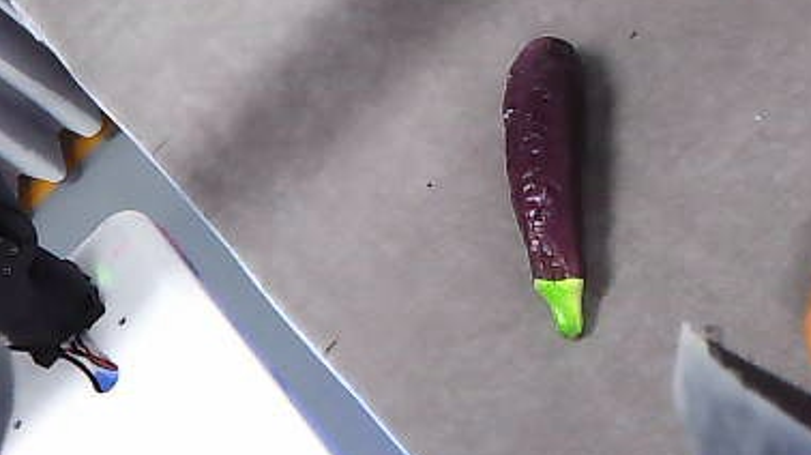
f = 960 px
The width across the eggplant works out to 3.7 cm.
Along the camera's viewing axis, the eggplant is 49.4 cm out.
